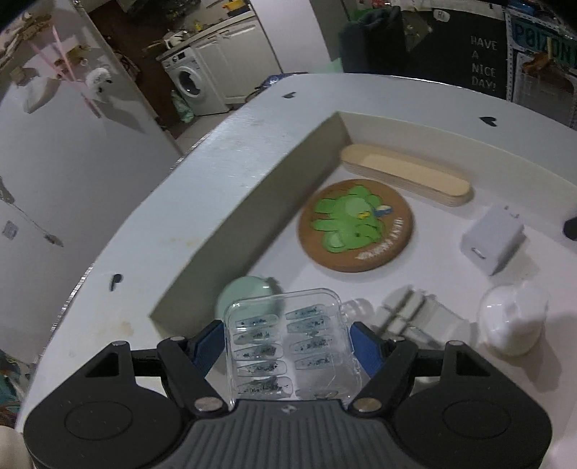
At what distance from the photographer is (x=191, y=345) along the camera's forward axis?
0.341 ft

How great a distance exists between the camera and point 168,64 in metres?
1.958

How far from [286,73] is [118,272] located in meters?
1.763

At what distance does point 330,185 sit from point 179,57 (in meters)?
2.651

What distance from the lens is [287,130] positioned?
34.5cm

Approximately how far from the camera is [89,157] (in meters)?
0.682

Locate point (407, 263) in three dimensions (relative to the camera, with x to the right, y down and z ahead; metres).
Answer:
(0.090, 0.001, 0.188)

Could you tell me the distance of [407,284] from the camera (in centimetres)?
18.1

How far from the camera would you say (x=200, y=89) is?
2.091 metres

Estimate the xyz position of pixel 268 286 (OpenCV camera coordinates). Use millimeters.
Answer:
(-15, 18, 206)

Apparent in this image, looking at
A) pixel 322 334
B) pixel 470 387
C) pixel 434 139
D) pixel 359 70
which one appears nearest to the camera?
pixel 470 387

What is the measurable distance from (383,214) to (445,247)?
0.188 ft

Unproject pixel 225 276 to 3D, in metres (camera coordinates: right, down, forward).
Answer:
(-0.053, 0.011, 0.225)

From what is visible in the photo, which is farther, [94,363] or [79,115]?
[79,115]

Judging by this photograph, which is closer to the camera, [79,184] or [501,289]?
[501,289]

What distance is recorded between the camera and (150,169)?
2.905ft

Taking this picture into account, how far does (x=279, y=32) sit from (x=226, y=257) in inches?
68.11

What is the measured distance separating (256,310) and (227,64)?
228.8 centimetres

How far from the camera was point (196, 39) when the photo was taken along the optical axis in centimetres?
156.0

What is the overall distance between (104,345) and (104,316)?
4.2 centimetres

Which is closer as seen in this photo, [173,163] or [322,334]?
[322,334]

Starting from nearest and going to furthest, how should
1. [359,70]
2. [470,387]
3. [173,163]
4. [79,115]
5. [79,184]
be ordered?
[470,387] → [359,70] → [79,115] → [79,184] → [173,163]

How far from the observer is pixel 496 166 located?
0.168m
